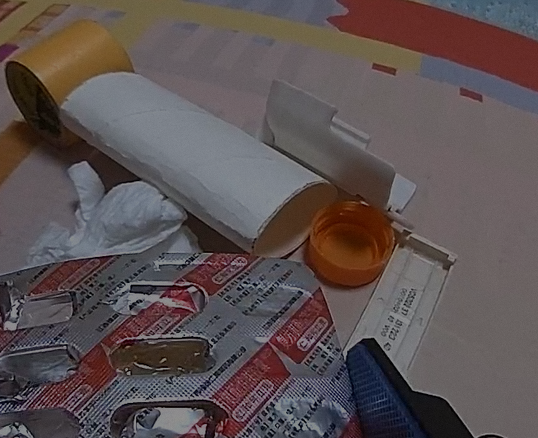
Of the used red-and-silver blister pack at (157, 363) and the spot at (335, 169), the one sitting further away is the spot at (335, 169).
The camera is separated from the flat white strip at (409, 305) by 17.2 cm.
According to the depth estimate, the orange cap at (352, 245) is 17.9 cm from the camera.
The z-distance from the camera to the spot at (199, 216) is 15.9 cm.
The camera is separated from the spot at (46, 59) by 18.4 cm.
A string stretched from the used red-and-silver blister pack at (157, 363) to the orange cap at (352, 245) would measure 9.7 cm.
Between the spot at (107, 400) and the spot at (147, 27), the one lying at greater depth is the spot at (147, 27).
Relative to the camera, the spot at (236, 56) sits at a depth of 26.5 cm.
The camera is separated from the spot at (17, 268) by 17.3 cm.
